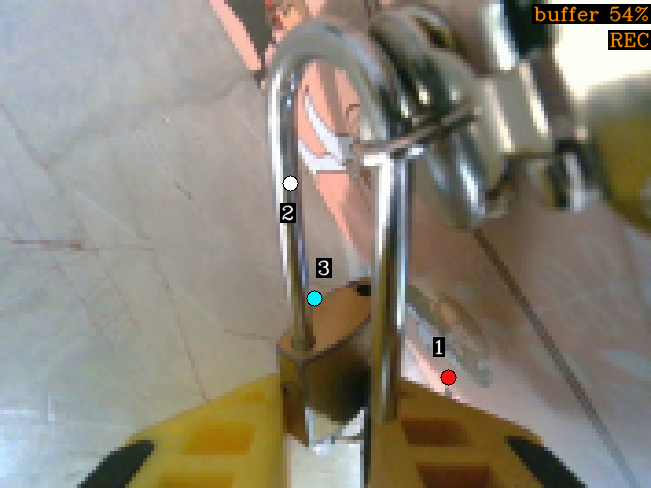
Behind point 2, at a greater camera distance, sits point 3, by 3.4 centimetres.
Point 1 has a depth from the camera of 10.5 centimetres.
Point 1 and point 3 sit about 4.2 centimetres from each other.
